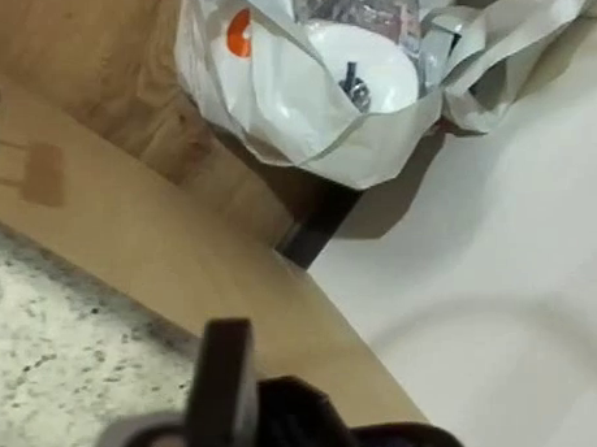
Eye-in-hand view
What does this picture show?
A white plastic bag with items in it sits on a surface that is part wood-patterned and part white, above a tan edge and a speckled floor.
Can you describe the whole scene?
An open white plastic bag with an orange mark holds a white round item, a small metallic piece and some clear plastic packaging. It rests where a brown wood-patterned surface and a plain white surface meet, with a dark strip between them. A tan edge runs diagonally across the view, with a speckled floor at the lower left and blurry dark gripper parts at the bottom.
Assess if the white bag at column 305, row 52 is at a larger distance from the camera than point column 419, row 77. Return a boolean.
False
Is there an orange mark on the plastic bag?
Yes, there is.
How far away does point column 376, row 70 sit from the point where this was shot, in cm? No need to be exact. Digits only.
83
